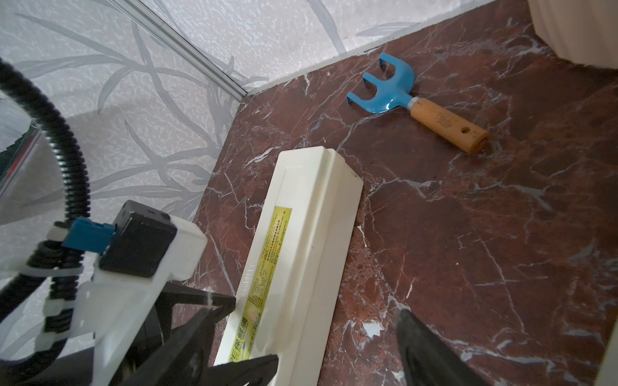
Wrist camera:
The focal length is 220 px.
At which pixel can you see the blue hand rake, and how far away, in mm?
=> (394, 93), 274mm
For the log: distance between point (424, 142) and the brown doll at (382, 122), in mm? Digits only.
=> not in this picture
what depth is point (345, 293) at
Answer in mm. Digits only.
=> 253
